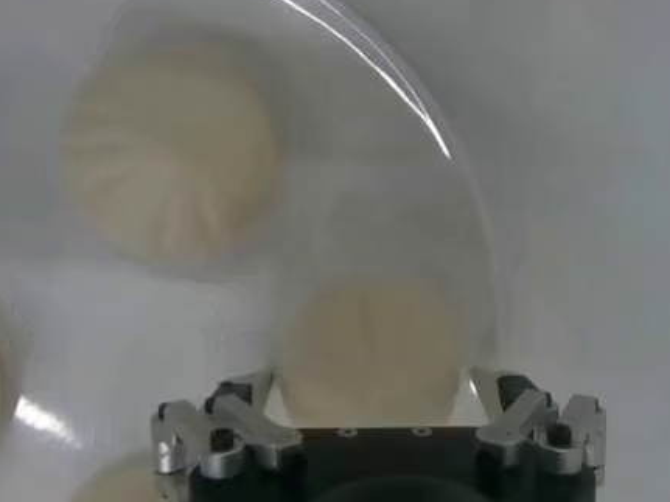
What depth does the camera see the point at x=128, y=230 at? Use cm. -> 23.2
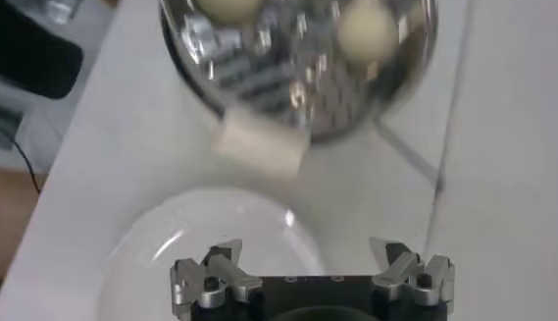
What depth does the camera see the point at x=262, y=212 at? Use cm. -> 47.8
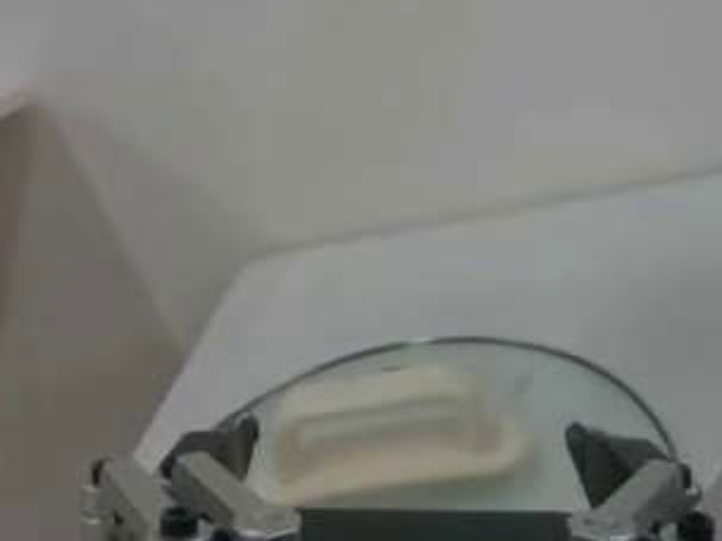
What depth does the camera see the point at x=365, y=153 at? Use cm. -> 70.9
